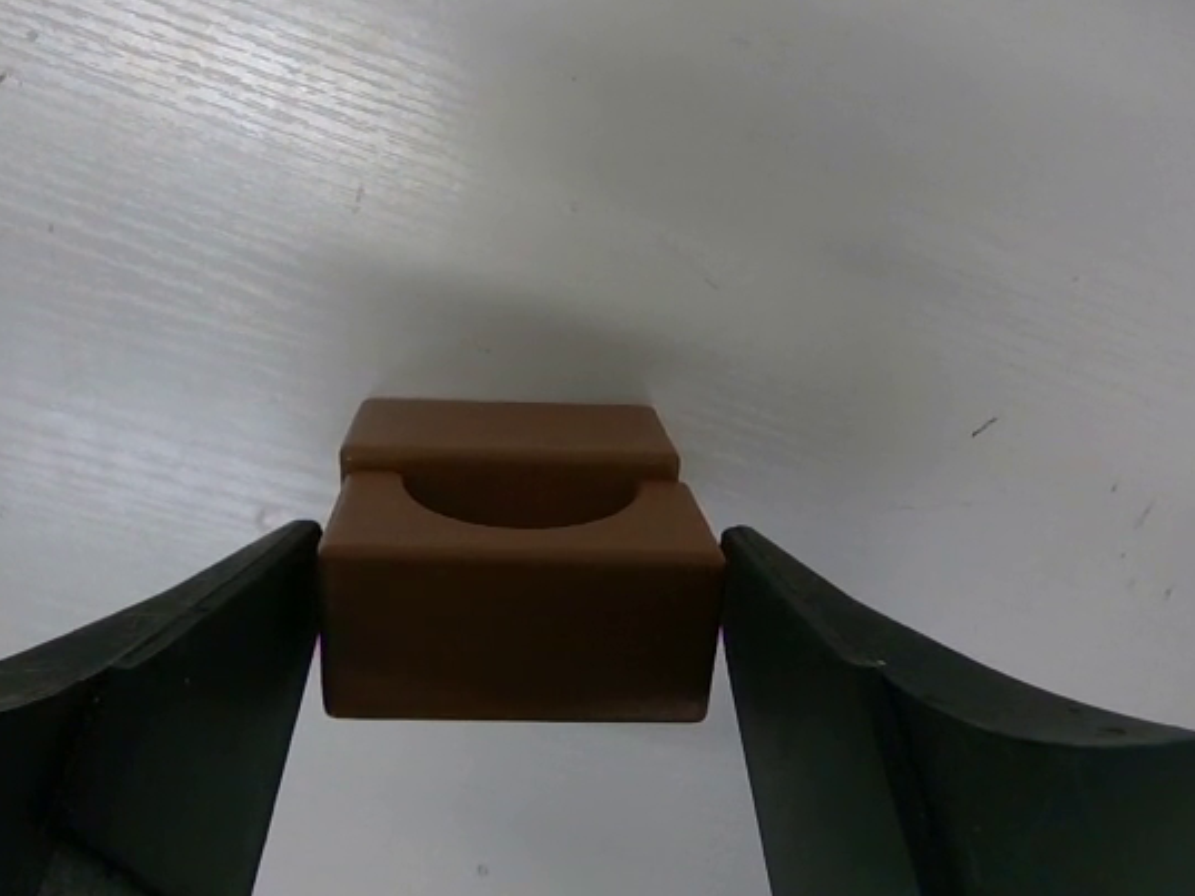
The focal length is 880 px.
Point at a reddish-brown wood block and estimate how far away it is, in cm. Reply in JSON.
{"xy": [521, 612], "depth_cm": 12.7}
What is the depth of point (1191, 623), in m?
0.207
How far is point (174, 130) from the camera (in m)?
0.157
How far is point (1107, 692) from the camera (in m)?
0.212
